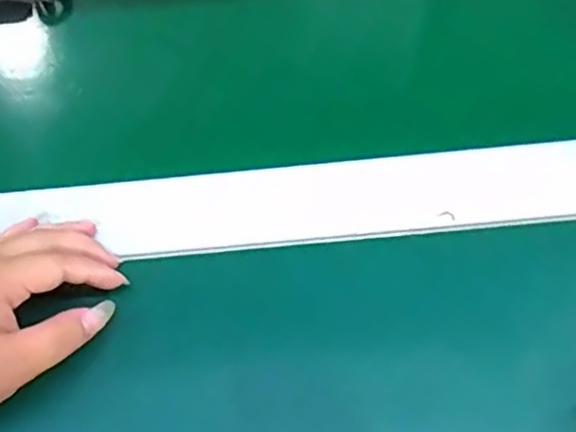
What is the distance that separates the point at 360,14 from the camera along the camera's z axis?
695mm

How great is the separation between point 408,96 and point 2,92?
45.2 cm

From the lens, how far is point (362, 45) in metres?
0.73

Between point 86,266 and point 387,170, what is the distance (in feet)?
0.60

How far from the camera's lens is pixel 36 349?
0.30 metres

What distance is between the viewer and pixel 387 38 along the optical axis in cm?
74.3

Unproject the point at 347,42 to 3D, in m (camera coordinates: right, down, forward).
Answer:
(0.057, -0.179, 0.705)

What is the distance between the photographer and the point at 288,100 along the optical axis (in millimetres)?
696

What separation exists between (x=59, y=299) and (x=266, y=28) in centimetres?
38.1

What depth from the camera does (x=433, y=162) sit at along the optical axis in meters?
0.41

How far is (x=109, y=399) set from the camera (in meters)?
0.35

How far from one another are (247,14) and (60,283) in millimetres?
362

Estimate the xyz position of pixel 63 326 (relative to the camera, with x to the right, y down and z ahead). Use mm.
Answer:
(-109, 54, 311)

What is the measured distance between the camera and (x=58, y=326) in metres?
0.31

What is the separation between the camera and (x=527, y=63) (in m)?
0.78

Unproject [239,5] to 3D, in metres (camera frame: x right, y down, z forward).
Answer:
(-0.046, -0.186, 0.590)

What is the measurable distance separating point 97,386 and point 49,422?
3.0 cm
